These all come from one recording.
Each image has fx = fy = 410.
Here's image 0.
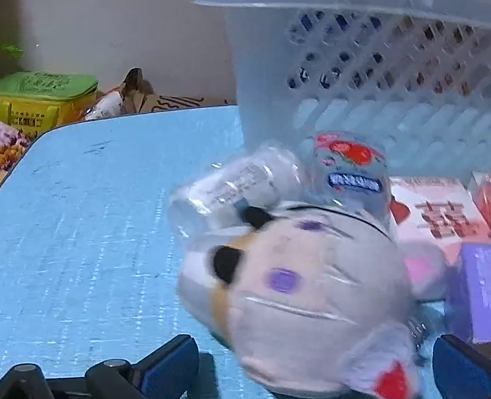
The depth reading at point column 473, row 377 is 93 mm.
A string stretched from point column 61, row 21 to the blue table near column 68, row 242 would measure 933 mm.
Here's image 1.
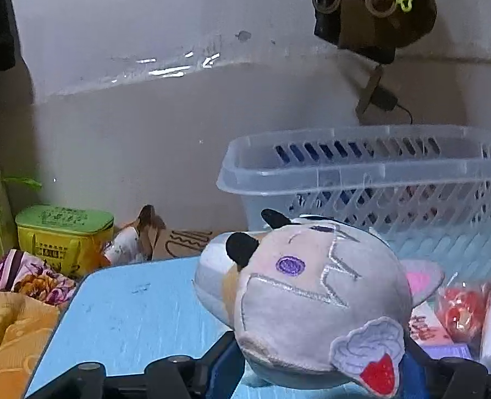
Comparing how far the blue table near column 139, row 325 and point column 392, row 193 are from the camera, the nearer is point column 392, row 193.
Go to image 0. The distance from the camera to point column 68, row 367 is 154 mm.
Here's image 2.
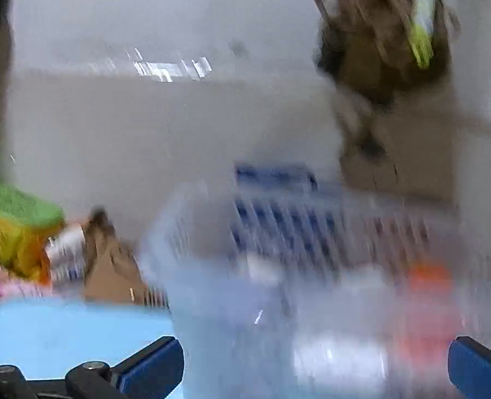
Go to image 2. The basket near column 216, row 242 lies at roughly 363 mm from the camera.
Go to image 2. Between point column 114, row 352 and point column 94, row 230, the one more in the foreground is point column 114, row 352.
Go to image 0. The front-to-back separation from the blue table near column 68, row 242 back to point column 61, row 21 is 695 mm.
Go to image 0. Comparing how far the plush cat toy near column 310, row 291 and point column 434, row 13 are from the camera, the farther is point column 434, row 13.
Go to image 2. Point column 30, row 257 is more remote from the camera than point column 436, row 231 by 533 mm.
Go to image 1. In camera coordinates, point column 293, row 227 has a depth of 134 mm.
